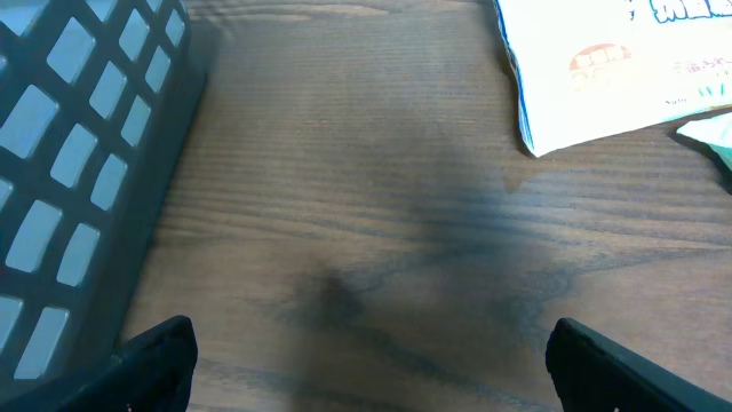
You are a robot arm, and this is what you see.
**Give me the side offset to the grey basket located at [103, 79], measured from the fingertips. (in m) Tell me briefly.**
Just about 0.116 meters to the left.

**Quick check: fingertips to the pale green packet located at [710, 131], along the approach axis, how far in m? Answer in a sentence.**
It's 0.113 meters.

**Give the lateral move that would center the gripper on the pale green packet located at [710, 131]. (in m) Tell me briefly.**
0.173 meters to the right, more or less.

**Approach-axis distance from fingertips to the grey basket located at [103, 79], please. (in m) Answer in a sentence.**
The grey basket located at [103, 79] is 0.099 meters ahead.

